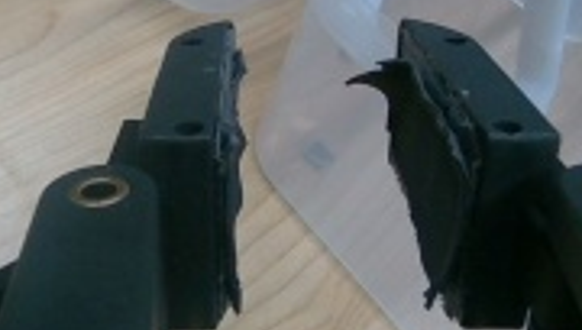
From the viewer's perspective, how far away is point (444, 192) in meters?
0.091

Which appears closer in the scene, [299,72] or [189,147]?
[189,147]

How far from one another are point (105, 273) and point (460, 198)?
43 millimetres

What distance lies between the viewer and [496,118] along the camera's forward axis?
8.4cm

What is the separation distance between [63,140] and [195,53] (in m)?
0.173

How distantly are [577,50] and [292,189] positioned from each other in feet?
0.655

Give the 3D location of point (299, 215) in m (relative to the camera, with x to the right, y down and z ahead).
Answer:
(0.003, 0.019, 0.274)

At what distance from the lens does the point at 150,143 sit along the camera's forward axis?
81mm

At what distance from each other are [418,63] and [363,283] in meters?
0.174

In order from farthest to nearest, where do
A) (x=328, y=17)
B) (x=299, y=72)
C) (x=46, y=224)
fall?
(x=299, y=72)
(x=328, y=17)
(x=46, y=224)

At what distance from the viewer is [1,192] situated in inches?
9.57

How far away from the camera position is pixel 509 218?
84 millimetres

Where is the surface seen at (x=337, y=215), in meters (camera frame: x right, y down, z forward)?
(0.018, 0.019, 0.279)

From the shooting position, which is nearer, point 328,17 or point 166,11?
point 328,17

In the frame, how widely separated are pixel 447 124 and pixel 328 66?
13.9cm

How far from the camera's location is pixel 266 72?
1.018 feet

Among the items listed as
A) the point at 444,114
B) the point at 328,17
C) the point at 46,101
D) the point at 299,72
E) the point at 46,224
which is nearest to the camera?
the point at 46,224

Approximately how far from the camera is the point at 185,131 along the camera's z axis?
0.276 ft

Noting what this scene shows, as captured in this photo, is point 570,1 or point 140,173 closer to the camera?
point 140,173

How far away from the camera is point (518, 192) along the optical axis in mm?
83

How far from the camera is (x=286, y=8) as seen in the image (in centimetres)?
33.5

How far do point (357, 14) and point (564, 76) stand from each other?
0.210 m

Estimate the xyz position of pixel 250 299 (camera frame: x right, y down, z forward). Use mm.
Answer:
(-14, 46, 250)
